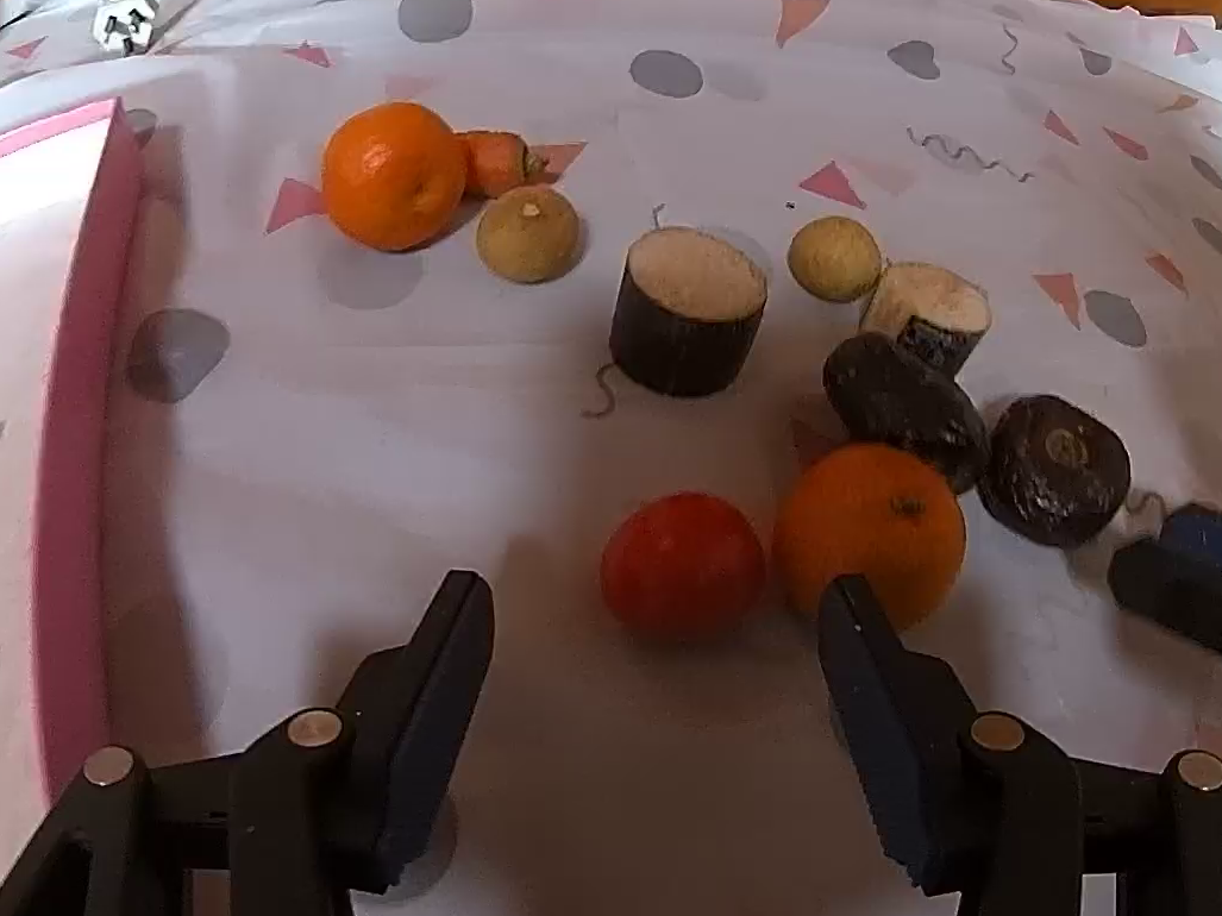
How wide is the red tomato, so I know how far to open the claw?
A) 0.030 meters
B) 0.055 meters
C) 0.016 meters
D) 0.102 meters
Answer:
A)
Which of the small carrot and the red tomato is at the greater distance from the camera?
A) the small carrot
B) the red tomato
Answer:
A)
